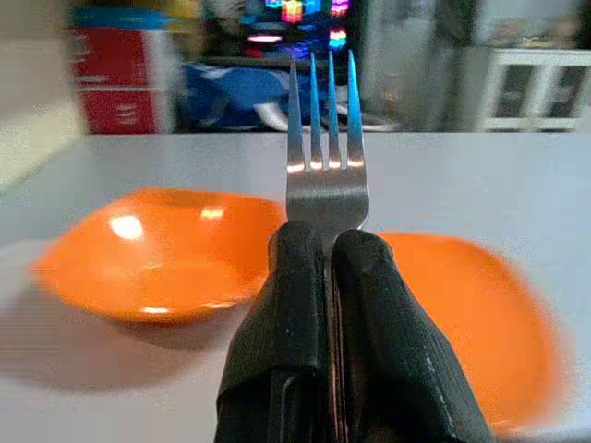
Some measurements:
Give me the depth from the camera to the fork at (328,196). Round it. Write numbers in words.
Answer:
twelve centimetres
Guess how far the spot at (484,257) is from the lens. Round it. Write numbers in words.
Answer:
thirty-five centimetres
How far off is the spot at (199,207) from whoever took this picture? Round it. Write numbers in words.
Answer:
thirty-seven centimetres
